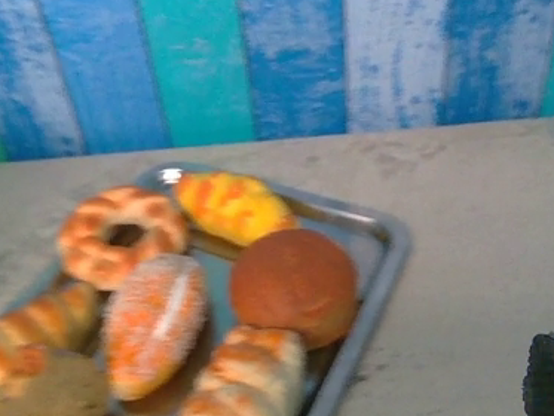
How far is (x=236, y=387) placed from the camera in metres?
0.336

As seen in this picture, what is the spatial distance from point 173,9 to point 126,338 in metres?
0.308

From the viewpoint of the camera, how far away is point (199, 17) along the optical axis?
53.1cm

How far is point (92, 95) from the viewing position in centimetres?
58.5

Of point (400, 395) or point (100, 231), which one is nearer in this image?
point (400, 395)

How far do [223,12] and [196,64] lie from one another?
0.199ft

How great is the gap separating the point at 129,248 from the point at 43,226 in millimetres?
122

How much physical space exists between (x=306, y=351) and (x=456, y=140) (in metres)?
0.275

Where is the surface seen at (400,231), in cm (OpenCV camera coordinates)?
(9.7, 1.8, 47.4)

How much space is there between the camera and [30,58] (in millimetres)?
558

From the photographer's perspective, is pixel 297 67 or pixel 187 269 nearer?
pixel 187 269

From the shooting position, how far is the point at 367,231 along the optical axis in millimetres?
486

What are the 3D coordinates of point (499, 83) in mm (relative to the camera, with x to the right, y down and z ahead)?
(217, -121, 575)

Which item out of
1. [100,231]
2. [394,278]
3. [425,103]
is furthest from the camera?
[425,103]

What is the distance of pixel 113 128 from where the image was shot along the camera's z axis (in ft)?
2.002

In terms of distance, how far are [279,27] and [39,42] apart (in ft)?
0.775

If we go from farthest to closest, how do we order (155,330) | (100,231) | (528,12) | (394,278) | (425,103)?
1. (425,103)
2. (528,12)
3. (100,231)
4. (394,278)
5. (155,330)

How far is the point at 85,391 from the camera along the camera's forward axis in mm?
352

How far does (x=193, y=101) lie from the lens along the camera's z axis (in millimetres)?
589

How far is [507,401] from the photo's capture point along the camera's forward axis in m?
0.372

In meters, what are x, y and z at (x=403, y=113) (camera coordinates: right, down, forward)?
(0.128, -0.096, 0.597)

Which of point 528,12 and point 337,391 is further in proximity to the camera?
point 528,12

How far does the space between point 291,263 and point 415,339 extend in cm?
9.8
